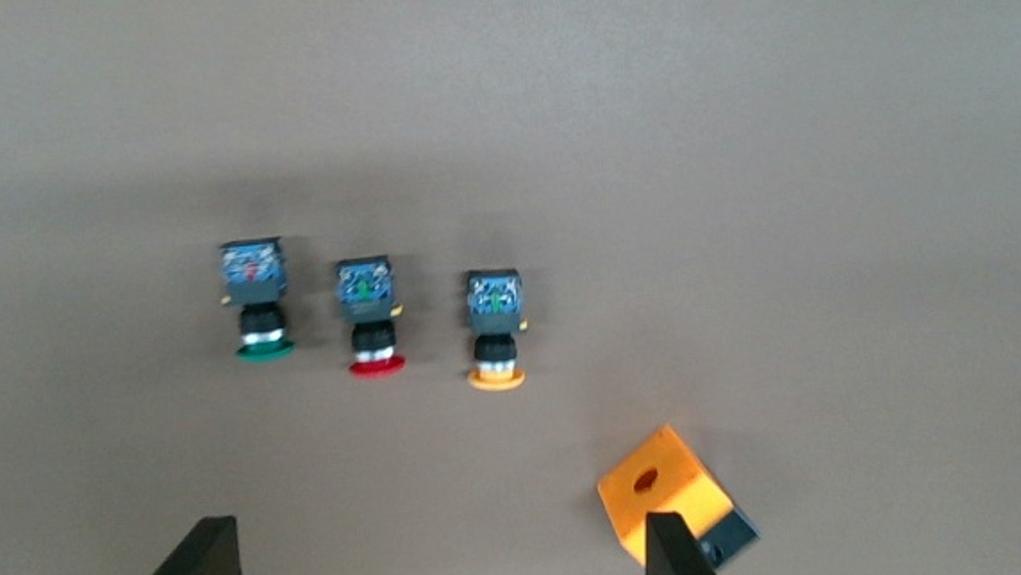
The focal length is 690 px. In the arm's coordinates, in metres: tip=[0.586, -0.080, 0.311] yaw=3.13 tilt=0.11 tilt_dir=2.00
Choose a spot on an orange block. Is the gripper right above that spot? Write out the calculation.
Orange block: at (677, 499)
Spot straight below the gripper: (445, 263)
Gap right in the picture ≈ 0.146 m
Gap up in the picture ≈ -0.143 m
Picture right, in the arm's axes = (cos(yaw), sin(yaw)) = (cos(3.13), sin(3.13)) = (-1.000, 0.012)
Picture up, in the arm's axes = (-sin(yaw), cos(yaw)) = (-0.012, -1.000)
Move = gap right × picture right + gap up × picture up = 0.146 × (-1.000, 0.012) + (-0.143) × (-0.012, -1.000) = (-0.144, 0.145) m
Goal = tip + move = (0.586, -0.080) + (-0.144, 0.145) = (0.442, 0.065) m
Length of the move = √((-0.144)² + 0.145²) = 0.204 m
Lined up (within 0.02 m)? 0.204 ≥ 0.02, so no
